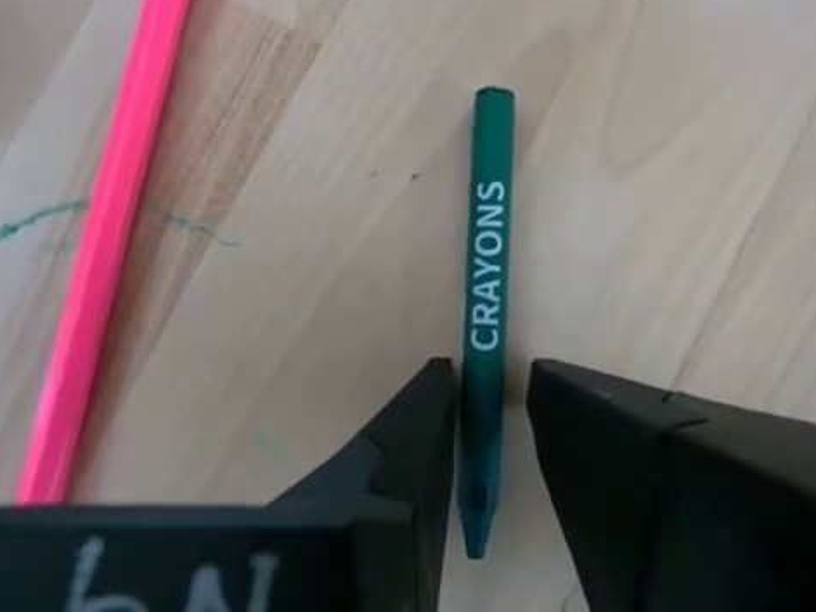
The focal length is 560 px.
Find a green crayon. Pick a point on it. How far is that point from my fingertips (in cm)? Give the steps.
Where the fingertips would meet: at (495, 391), depth ≈ 10.9 cm
Green crayon: at (485, 309), depth ≈ 9.7 cm
Forward = object depth − fingertip depth = 9.7 − 10.9 = -1.2 cm
Right of the fingertips ≈ -0.3 cm
Down from the fingertips ≈ -1.6 cm
Total distance = √(forward² + right² + down²) = √((-1.2)² + (-0.3)² + (-1.6)²) = 2.0 cm
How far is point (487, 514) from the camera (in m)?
0.10
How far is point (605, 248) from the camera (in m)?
0.10
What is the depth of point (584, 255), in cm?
10.4
